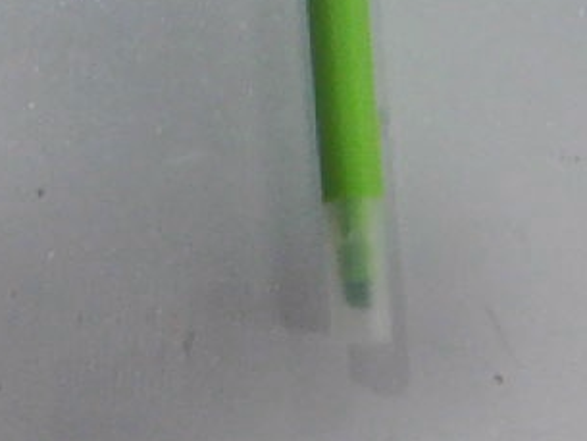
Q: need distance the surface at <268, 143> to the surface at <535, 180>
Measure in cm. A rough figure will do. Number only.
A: 7
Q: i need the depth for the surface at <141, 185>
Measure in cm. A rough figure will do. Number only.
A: 25
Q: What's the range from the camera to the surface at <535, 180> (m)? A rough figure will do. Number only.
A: 0.25
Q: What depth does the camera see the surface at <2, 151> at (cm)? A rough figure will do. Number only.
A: 25
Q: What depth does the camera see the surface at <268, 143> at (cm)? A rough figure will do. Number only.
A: 25
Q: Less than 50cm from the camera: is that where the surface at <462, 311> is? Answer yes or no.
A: yes
